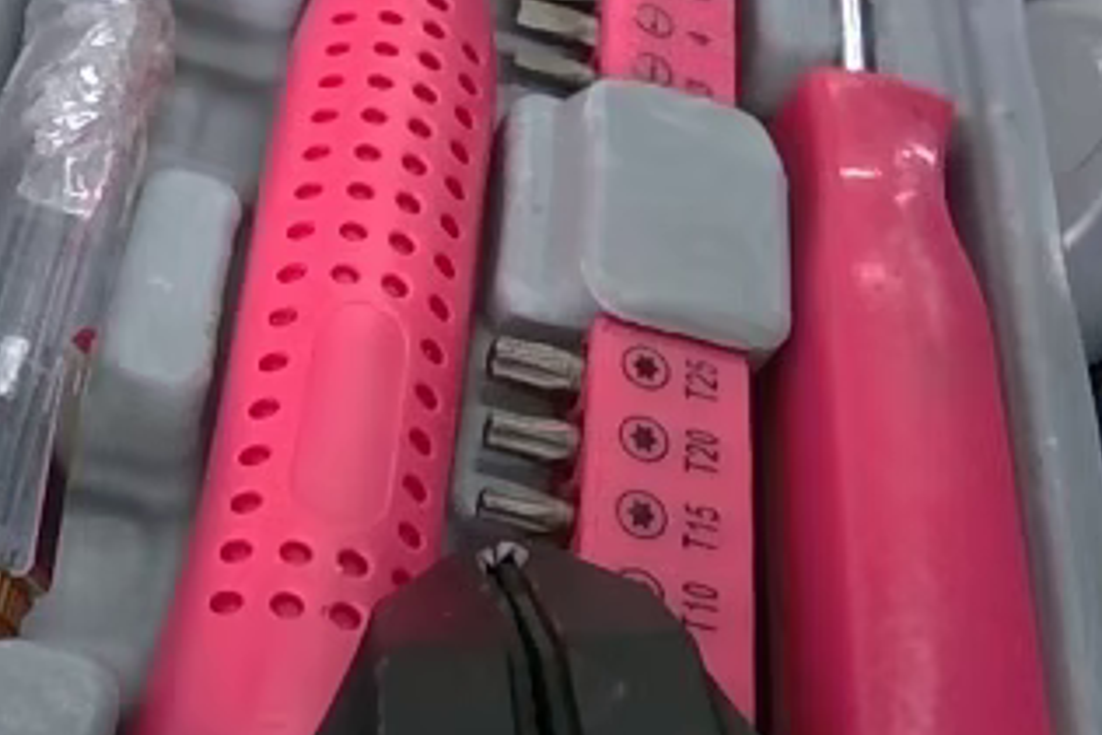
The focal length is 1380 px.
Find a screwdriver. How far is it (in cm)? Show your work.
Position in the image: (348, 348)
Endpoints: (256, 202), (477, 253)
Apparent size = √((477 - 256)² + (253 - 202)²) = 227 px
True size ≈ 2.0 cm
Depth = focal length × true size / apparent size = 1380 × 2.0 / 227 = 12.2 cm
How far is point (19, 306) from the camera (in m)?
0.111
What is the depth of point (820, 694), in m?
0.107
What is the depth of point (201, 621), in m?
0.102
